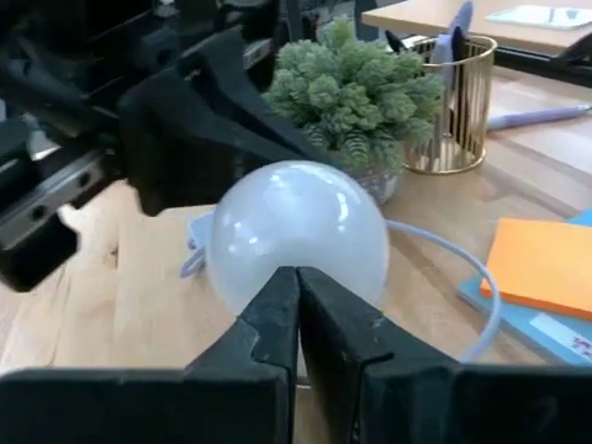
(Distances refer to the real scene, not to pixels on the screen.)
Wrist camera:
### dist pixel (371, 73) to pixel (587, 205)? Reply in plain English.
The actual distance between pixel (371, 73) and pixel (587, 205) is close to 18.6 centimetres.

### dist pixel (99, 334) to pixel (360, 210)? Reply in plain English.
The actual distance between pixel (99, 334) and pixel (360, 210) is close to 24.3 centimetres.

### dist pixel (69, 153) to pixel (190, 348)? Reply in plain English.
The actual distance between pixel (69, 153) and pixel (190, 348) is close to 15.9 centimetres.

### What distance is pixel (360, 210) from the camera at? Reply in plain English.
Seen from the camera, pixel (360, 210) lies at a depth of 12.8 centimetres.

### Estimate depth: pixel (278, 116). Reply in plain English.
Pixel (278, 116) sits 16.4 centimetres from the camera.

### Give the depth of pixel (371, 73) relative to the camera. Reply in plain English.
The camera sees pixel (371, 73) at a depth of 27.8 centimetres.

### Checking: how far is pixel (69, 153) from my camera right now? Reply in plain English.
Looking through the camera, pixel (69, 153) is about 14.6 centimetres away.

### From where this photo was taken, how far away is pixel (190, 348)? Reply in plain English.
From the viewpoint of this photo, pixel (190, 348) is 26.0 centimetres away.

